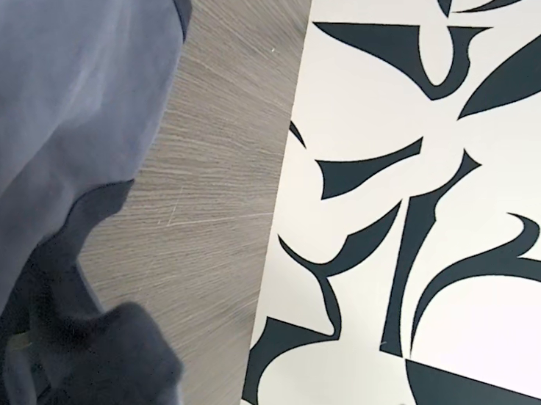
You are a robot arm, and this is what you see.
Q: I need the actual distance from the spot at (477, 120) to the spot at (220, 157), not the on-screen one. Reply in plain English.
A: Around 304 mm.
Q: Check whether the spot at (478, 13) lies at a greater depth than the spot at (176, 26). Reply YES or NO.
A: YES
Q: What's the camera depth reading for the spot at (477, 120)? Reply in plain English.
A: It's roughly 565 mm from the lens.
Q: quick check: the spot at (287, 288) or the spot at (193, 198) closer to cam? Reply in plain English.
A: The spot at (193, 198), I think.
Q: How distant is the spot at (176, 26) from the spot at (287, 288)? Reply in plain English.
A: 428 mm or so.
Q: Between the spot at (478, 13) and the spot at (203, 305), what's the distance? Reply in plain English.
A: Roughly 392 mm.
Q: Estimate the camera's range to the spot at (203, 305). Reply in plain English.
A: Roughly 400 mm from the viewpoint.
